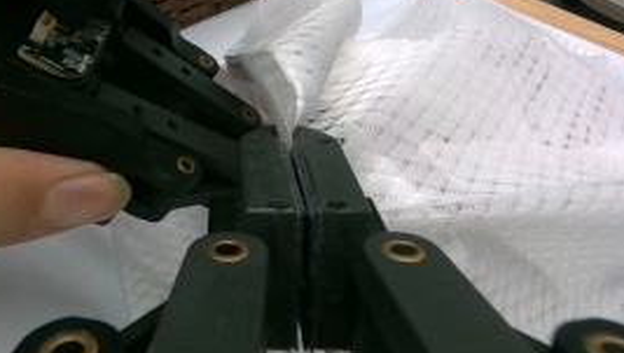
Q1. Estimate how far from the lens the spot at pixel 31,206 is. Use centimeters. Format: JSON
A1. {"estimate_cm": 9}

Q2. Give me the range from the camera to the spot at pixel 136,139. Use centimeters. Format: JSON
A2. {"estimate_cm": 9}

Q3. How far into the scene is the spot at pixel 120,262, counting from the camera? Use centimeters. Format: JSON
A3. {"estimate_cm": 21}

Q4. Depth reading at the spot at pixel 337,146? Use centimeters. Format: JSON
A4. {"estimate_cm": 13}

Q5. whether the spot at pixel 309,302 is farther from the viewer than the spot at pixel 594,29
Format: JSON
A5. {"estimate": false}

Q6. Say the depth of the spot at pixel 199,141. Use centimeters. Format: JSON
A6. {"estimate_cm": 13}

